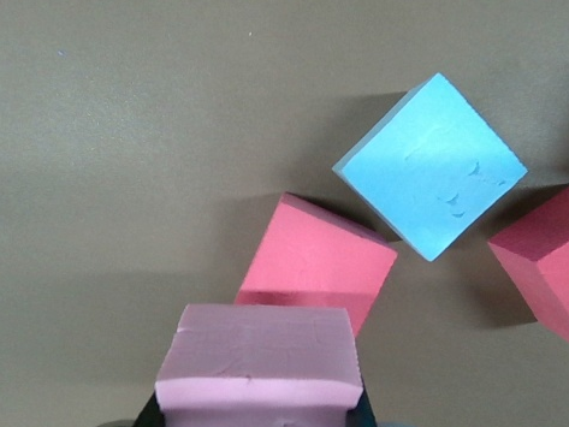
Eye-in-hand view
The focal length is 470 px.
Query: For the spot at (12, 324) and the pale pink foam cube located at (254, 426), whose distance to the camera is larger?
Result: spot at (12, 324)
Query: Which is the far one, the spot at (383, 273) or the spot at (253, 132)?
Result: spot at (253, 132)
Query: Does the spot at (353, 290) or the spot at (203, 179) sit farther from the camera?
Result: spot at (203, 179)
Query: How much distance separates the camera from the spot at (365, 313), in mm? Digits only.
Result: 217
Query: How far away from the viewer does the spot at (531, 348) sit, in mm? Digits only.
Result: 277
